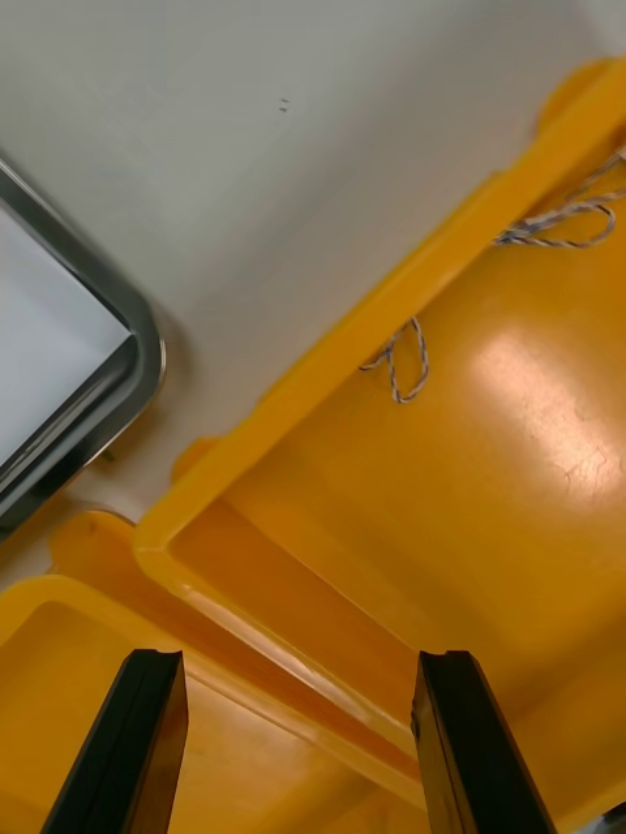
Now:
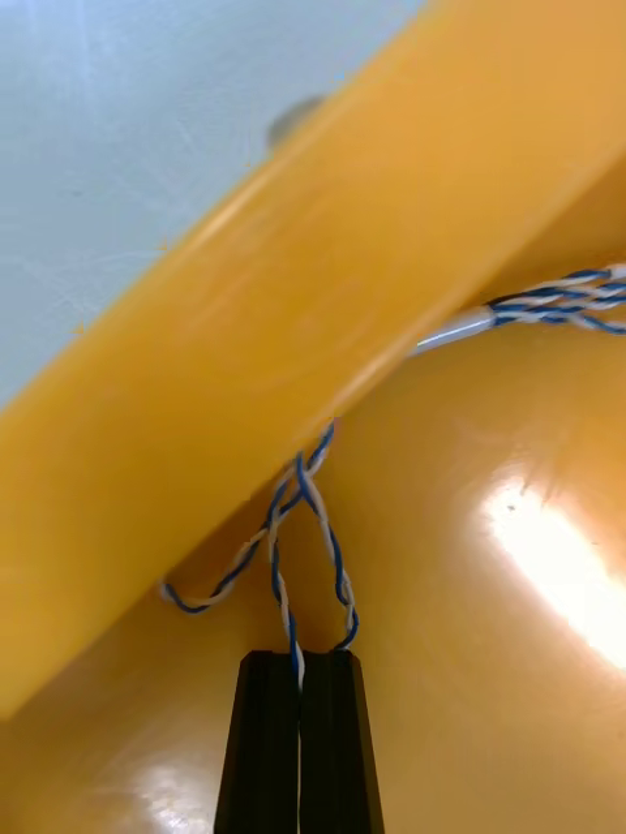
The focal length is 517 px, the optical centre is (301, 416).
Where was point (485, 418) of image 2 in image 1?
[476, 285]
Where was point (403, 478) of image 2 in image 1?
[442, 310]
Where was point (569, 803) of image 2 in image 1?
[502, 439]
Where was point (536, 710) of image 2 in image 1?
[491, 403]
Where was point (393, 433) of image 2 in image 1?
[439, 292]
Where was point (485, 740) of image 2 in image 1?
[471, 416]
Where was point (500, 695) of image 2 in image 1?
[477, 397]
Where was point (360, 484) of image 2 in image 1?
[425, 313]
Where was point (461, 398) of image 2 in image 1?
[467, 276]
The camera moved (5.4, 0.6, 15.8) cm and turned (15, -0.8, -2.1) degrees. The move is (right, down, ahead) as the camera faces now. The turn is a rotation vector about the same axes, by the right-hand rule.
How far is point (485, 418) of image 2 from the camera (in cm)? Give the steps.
Same point in image 1: (476, 285)
Lens distortion: small
Corrected for the turn = (476, 285) rotated by (-15, 0.8, 2.1) degrees = (481, 429)
Parallax in y = 429 - 418 = 11 px
Pixels from centre = 429 - 416 = 13 px
Depth = (focal length · move down - pixels from centre · move ahead) / parallax = (517 · 0.6 - 13 · 15.8) / 11 = (310.2 - 205.4) / 11 = 104.8 / 11 = 9.5 cm
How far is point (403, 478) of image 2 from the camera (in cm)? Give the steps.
Same point in image 1: (442, 310)
Lens distortion: small
Corrected for the turn = (442, 310) rotated by (-15, 0.8, 2.1) degrees = (449, 452)
Parallax in x = 449 - 403 = 46 px
Pixels from centre = 449 - 301 = 148 px
Depth = (focal length · move right - pixels from centre · move ahead) / parallax = (517 · 5.4 - 148 · 15.8) / 46 = (2791.8 - 2338.4) / 46 = 453.4 / 46 = 9.9 cm
